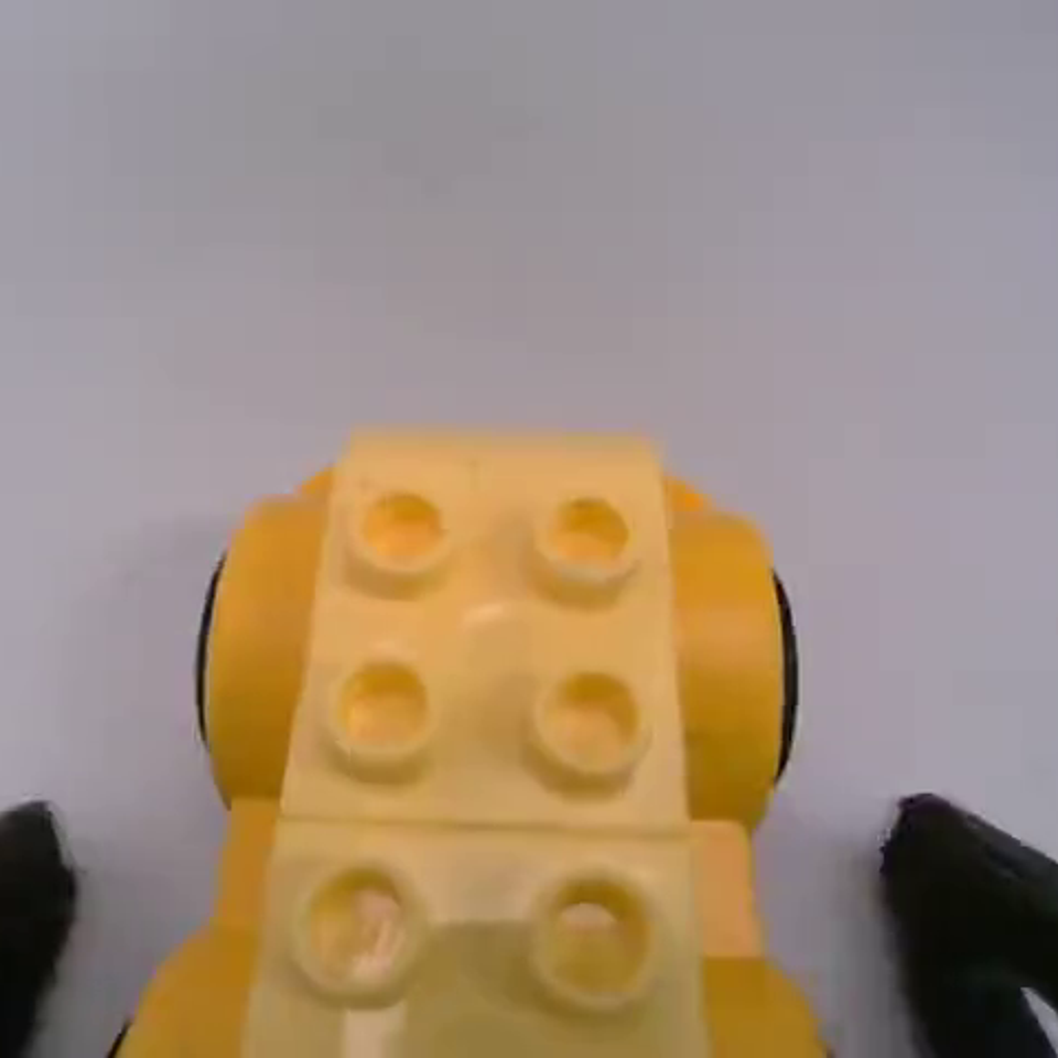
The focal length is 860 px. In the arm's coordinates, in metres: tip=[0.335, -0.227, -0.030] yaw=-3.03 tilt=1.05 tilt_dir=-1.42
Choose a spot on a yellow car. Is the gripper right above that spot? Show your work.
Yellow car: pixel (492, 728)
Where the gripper would land: (479, 849)
Gap right in the image ≈ 0.003 m
Gap up in the image ≈ 0.002 m
Image right, in the arm's axes = (cos(yaw), sin(yaw)) = (cos(-3.03), sin(-3.03)) = (-0.994, -0.111)
Image up, in the arm's axes = (-sin(yaw), cos(yaw)) = (0.111, -0.994)
Move = gap right * image right + gap up * image up = 0.003 * (-0.994, -0.111) + 0.002 * (0.111, -0.994) = (-0.003, -0.002) m
Goal = tip + move = (0.335, -0.227) + (-0.003, -0.002) = (0.332, -0.229) m
Distance to move = sqrt((-0.003)^2 + (-0.002)^2) = 0.004 m
Lined up (within 0.02 m)? 0.004 < 0.02, so yes
